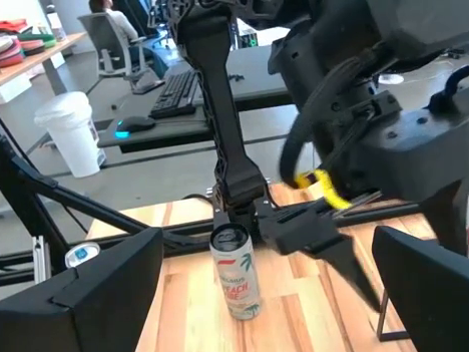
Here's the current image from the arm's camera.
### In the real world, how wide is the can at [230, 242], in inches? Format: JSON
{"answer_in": 2.1}

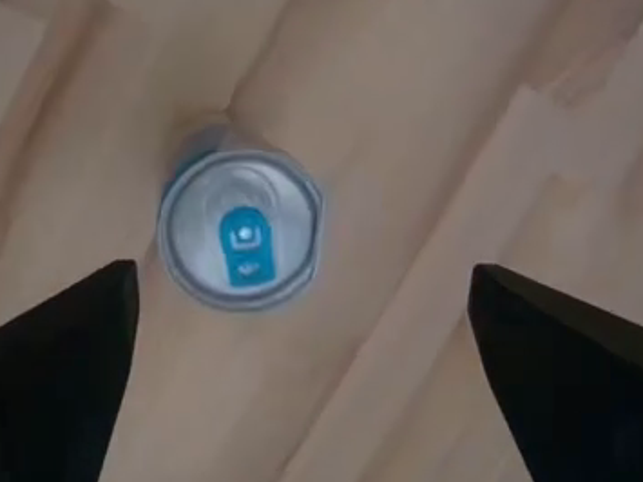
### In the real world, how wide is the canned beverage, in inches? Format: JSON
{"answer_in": 2.0}

